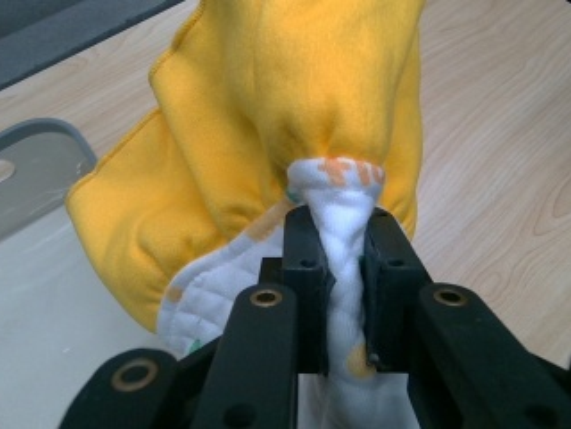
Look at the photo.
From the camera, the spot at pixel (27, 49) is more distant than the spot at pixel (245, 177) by 1209 mm.
